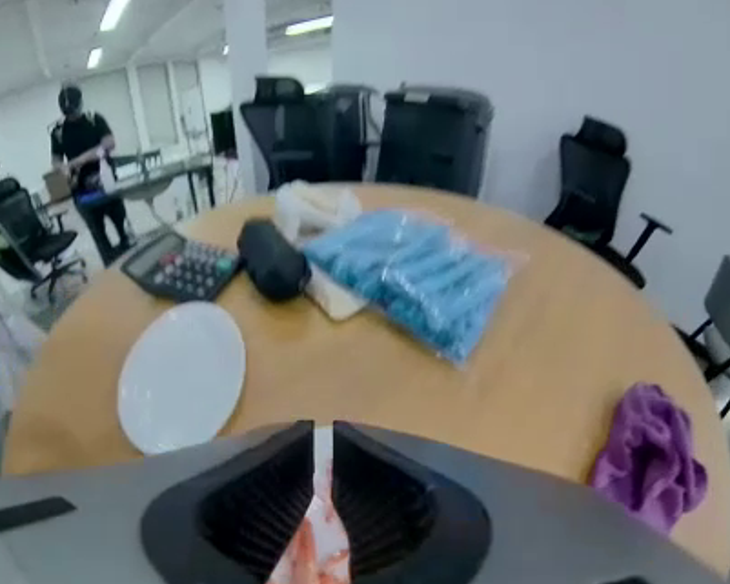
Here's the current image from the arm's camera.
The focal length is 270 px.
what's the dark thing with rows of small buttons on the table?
a calculator
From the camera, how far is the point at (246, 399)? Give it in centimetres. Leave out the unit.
22.3
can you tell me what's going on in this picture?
a gripper is over a round wooden table holding a few household and office items, with office chairs and a person standing in the background.
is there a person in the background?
yes, standing at the back left
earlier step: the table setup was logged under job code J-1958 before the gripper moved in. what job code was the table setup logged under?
J-1958
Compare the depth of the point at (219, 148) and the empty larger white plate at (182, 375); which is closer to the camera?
empty larger white plate at (182, 375)
